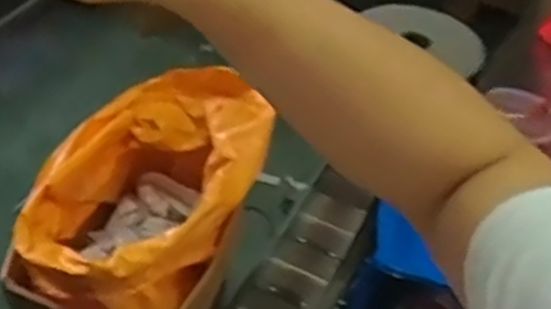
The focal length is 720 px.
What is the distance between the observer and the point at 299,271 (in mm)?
1475

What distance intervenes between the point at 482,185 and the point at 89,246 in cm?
91.7

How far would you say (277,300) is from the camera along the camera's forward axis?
1378 mm

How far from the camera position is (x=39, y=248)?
37.71 inches

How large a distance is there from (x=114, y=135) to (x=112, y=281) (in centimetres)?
35.8

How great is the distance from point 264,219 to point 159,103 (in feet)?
2.625

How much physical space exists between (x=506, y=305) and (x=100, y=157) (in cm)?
97.6

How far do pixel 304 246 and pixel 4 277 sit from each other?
633 mm

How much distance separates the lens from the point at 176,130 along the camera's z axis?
1264mm

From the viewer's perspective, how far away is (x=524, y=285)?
1.118 feet

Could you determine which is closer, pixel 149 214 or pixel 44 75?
pixel 149 214

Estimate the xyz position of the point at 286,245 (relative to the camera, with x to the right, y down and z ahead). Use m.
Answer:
(0.019, 0.183, 1.472)

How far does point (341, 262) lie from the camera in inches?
58.00

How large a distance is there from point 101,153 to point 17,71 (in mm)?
1021

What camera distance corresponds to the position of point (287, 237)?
1.481 metres

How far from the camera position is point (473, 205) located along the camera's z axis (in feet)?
1.358

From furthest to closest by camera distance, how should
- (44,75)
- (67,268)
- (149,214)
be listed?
(44,75)
(149,214)
(67,268)

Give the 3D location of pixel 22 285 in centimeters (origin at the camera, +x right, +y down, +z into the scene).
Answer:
(-38.5, 19.9, 105.0)

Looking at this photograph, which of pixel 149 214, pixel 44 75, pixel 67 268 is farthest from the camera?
pixel 44 75

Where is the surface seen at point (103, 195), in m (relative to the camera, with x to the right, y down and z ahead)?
(-0.313, 0.074, 1.284)

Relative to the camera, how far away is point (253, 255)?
2.033m
